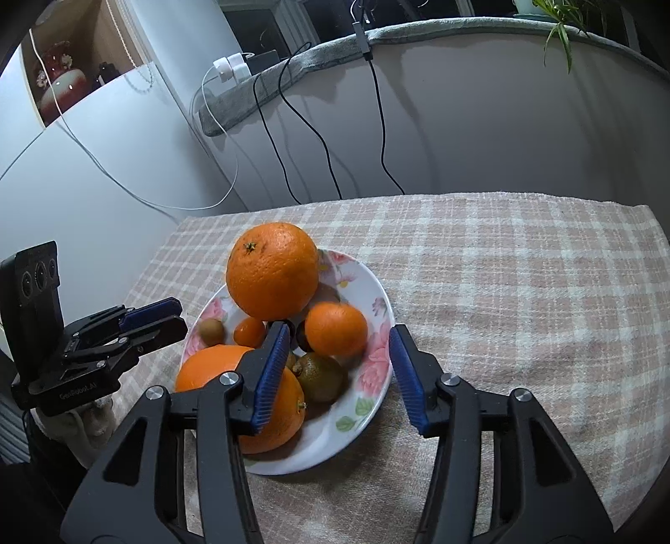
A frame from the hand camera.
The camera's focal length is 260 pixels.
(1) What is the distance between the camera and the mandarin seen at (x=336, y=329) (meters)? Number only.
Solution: 0.141
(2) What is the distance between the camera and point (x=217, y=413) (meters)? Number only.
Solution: 0.060
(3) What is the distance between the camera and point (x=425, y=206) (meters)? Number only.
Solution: 0.253
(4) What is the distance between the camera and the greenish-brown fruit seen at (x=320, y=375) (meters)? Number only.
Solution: 0.140
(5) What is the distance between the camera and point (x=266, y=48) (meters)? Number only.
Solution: 0.714
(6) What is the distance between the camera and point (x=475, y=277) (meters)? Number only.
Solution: 0.180
